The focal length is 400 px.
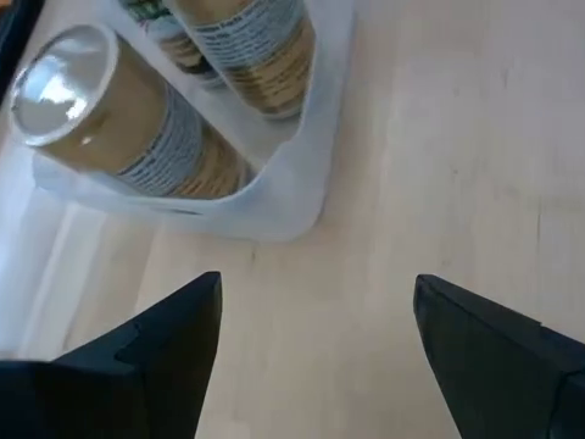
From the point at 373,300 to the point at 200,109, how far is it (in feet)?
0.590

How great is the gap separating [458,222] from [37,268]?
292 mm

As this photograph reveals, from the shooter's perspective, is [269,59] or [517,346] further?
[269,59]

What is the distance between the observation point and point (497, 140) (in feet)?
0.663

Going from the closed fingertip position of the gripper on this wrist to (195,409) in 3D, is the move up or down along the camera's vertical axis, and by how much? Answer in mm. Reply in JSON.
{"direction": "down", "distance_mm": 21}

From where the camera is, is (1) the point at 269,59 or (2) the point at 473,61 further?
(2) the point at 473,61

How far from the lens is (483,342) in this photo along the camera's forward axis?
3.02 inches

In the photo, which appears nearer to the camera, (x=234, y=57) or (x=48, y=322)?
(x=234, y=57)

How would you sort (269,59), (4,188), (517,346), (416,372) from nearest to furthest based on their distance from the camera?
1. (517,346)
2. (416,372)
3. (269,59)
4. (4,188)

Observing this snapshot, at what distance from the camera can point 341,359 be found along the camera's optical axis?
0.192 meters

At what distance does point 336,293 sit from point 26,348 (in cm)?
22.5

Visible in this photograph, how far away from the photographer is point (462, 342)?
0.084 m

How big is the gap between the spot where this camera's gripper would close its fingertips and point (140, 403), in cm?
5.9

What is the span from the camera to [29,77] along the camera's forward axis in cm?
16.2

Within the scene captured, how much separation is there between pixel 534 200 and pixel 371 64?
0.397ft

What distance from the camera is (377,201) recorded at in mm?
213

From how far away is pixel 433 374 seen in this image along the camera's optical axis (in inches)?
6.98

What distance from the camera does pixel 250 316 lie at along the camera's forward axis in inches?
8.48

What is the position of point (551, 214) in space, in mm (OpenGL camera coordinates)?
(117, 2, -183)

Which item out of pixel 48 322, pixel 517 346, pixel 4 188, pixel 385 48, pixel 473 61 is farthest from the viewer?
pixel 4 188

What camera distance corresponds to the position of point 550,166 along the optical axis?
19.0 cm

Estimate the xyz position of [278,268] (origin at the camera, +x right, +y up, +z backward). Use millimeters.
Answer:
(-8, -27, -219)

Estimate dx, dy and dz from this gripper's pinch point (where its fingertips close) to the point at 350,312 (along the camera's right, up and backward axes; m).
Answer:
(0.024, -0.026, -0.089)

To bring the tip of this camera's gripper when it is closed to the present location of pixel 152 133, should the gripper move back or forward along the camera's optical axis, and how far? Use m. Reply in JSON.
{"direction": "forward", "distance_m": 0.053}

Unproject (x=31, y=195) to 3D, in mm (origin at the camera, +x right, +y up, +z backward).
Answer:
(-220, 20, -320)

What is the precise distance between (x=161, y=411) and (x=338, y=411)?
140 mm

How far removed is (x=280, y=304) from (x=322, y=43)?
0.560 ft
